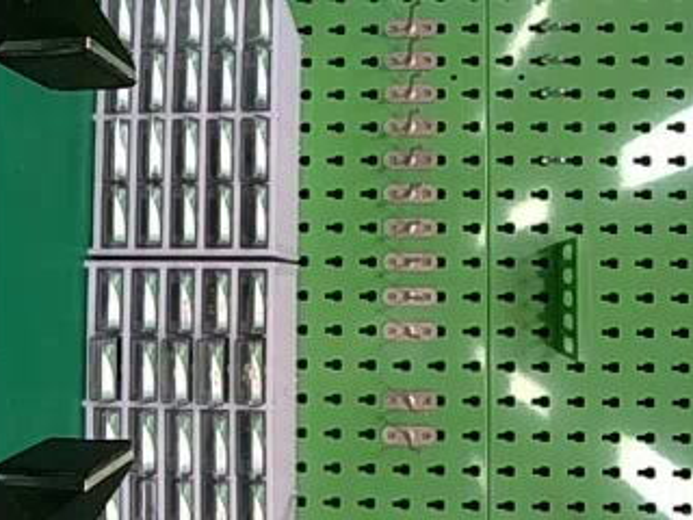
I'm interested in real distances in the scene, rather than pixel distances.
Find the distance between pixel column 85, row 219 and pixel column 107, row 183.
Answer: 5.0 centimetres
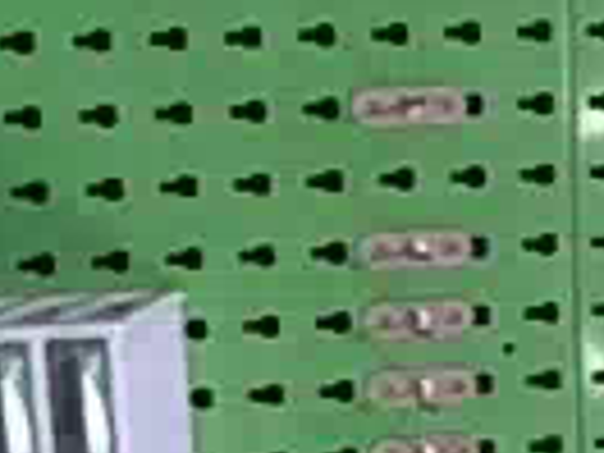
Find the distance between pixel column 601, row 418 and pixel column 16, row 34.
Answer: 48.3 centimetres
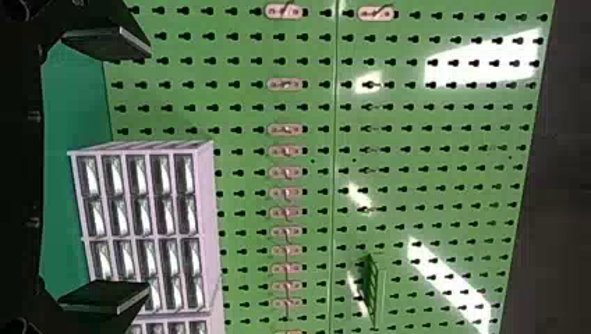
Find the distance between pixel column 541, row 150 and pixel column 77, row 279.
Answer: 113.3 centimetres
